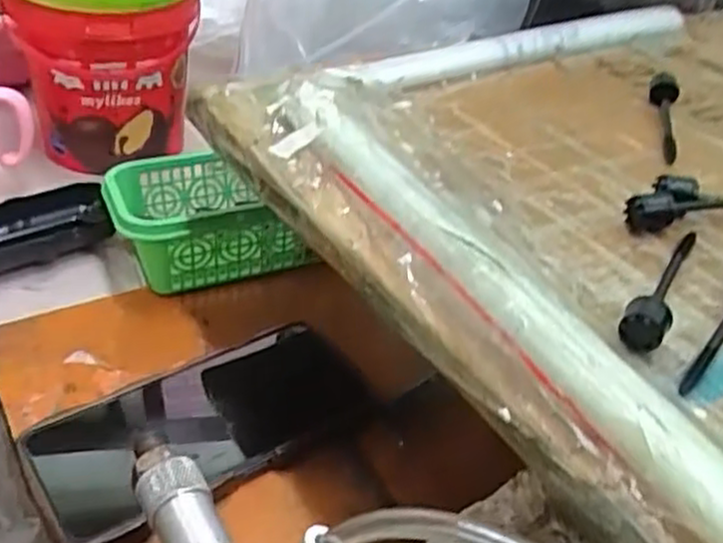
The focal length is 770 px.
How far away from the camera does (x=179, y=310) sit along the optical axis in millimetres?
459

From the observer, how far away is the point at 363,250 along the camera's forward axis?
0.971 ft

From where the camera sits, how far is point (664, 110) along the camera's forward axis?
42.0 centimetres

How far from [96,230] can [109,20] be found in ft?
0.450

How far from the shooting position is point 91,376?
0.414 m

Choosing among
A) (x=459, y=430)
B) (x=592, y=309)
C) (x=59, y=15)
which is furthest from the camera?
(x=59, y=15)

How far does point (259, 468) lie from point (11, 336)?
0.566 ft

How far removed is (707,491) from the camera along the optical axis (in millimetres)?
193

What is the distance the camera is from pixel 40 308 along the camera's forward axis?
0.459 meters

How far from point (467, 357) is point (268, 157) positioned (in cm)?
14.9

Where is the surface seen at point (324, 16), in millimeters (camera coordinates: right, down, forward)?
(-32, -220, 663)

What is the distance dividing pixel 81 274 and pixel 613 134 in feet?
1.078

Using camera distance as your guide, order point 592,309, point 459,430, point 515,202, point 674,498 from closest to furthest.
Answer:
1. point 674,498
2. point 592,309
3. point 515,202
4. point 459,430

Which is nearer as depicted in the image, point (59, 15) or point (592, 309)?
point (592, 309)

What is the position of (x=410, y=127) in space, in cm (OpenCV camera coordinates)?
(2.4, -7.0, 37.1)

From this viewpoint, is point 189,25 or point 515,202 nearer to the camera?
point 515,202

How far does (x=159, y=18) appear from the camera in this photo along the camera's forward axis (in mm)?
518

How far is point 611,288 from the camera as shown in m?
0.290

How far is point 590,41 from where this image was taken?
488 millimetres

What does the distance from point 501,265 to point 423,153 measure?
10.3 cm

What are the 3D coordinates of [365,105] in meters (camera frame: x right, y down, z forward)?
(0.002, -0.080, 0.369)

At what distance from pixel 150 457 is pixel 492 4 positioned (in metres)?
0.405

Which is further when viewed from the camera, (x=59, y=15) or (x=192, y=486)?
(x=59, y=15)
